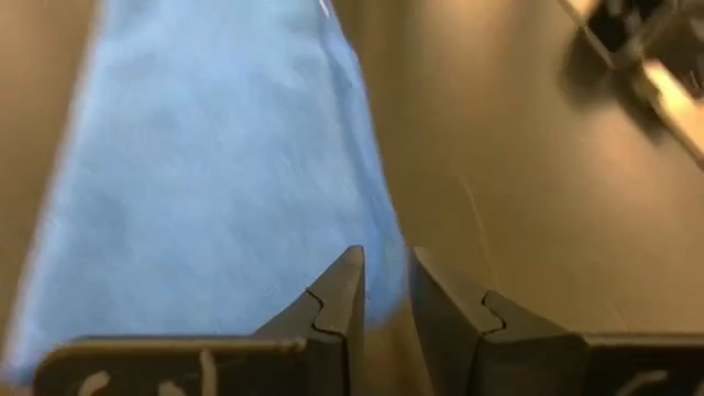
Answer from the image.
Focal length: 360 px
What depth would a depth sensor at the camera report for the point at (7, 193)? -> The point at (7, 193) has a depth from the camera of 16.4 cm.
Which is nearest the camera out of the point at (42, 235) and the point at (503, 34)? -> Checking the point at (42, 235) against the point at (503, 34), the one with less depth is the point at (42, 235).
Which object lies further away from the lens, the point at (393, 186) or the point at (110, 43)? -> Measured from the camera, the farther of the point at (393, 186) and the point at (110, 43) is the point at (110, 43).
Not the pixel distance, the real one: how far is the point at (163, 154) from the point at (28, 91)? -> Going straight from the point at (163, 154) to the point at (28, 91) covers 9.8 cm.
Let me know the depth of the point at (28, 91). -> From the lens, the point at (28, 91) is about 19.5 cm away.
